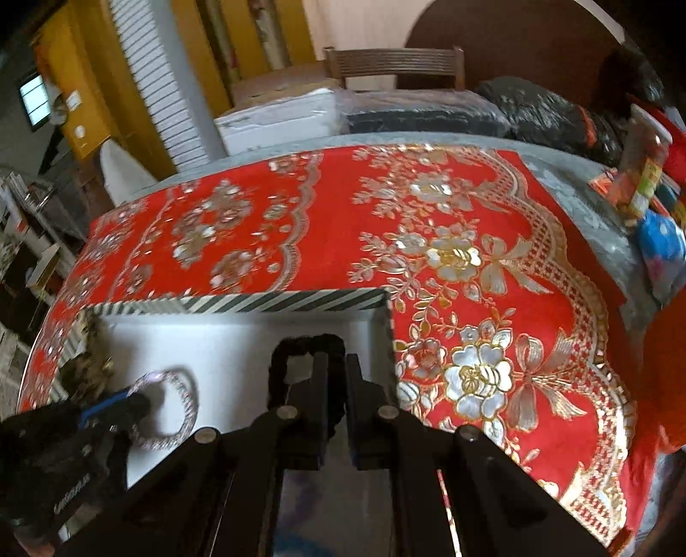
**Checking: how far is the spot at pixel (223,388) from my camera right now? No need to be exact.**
16 centimeters

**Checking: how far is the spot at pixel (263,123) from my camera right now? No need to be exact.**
44 centimeters

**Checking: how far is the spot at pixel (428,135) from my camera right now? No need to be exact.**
35 centimeters

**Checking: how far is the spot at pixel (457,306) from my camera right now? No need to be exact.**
17 centimeters

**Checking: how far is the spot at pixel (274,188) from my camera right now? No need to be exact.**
31 centimeters

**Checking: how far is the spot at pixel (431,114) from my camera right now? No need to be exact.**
37 centimeters

